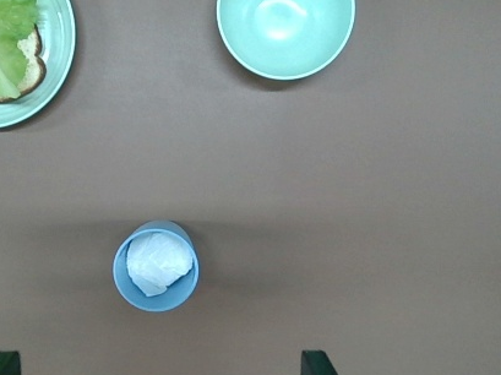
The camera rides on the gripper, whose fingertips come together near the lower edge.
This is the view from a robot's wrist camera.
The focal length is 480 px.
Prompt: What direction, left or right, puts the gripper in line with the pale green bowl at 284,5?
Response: right

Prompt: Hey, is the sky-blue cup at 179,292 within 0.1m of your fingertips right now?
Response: No.

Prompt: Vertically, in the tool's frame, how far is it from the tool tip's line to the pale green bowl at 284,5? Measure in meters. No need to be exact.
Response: 0.22 up

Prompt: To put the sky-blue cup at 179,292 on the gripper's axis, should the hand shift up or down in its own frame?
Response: down

